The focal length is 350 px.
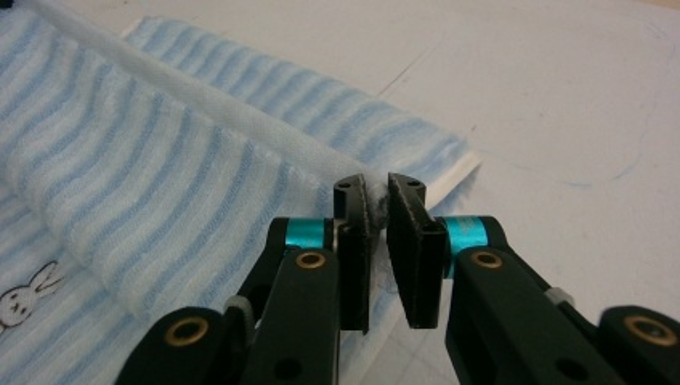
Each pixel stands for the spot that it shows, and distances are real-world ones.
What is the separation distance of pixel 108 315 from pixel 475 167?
16.9 cm

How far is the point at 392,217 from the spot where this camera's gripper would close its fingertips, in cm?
1.5

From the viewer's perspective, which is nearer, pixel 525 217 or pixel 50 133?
pixel 525 217

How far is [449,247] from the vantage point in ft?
0.254

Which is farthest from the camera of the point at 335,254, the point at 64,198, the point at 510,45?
the point at 510,45

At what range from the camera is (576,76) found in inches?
8.25

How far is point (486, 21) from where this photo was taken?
252mm

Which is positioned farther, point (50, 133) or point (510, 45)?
point (510, 45)

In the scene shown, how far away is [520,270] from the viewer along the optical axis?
0.065 metres

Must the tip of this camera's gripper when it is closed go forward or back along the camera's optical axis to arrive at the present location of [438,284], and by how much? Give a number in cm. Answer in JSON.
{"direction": "back", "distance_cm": 3.5}

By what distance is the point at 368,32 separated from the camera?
0.253 meters

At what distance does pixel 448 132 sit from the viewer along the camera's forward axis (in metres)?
0.187

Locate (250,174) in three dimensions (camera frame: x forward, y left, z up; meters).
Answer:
(0.146, 0.037, 0.008)

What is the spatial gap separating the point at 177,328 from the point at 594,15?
32.0 centimetres

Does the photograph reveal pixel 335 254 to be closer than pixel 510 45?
Yes

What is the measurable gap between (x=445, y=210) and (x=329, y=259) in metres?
0.105

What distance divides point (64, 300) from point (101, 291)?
1.4 centimetres

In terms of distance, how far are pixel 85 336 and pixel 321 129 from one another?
0.423ft

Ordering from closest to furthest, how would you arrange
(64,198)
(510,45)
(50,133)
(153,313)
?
1. (153,313)
2. (64,198)
3. (50,133)
4. (510,45)

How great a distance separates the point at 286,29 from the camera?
0.265 meters

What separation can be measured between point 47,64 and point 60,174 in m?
0.079

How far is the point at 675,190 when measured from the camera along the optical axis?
159 mm

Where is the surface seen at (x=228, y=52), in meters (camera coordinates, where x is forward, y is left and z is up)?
(0.239, 0.076, 0.097)

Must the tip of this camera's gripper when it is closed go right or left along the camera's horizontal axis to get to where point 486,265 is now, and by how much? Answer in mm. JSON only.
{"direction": "right", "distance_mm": 19}

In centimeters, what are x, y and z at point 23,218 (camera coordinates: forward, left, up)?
(16.9, 15.4, -1.2)

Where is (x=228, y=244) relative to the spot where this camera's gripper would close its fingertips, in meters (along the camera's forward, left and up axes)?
(0.023, 0.052, -0.012)

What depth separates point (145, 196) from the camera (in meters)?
0.159
